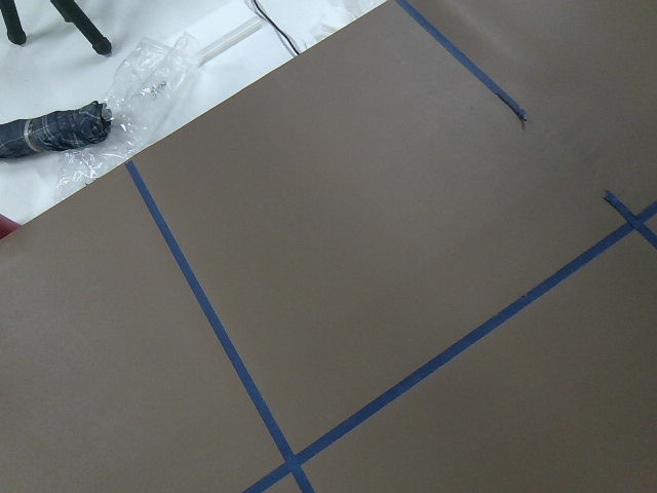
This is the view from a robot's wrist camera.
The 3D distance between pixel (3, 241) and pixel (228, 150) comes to twenty-nine centimetres.
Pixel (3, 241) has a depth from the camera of fifty-seven centimetres.
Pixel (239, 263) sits fifty-one centimetres from the camera.
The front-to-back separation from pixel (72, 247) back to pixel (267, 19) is twenty-three centimetres.
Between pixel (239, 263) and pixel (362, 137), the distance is twenty centimetres.
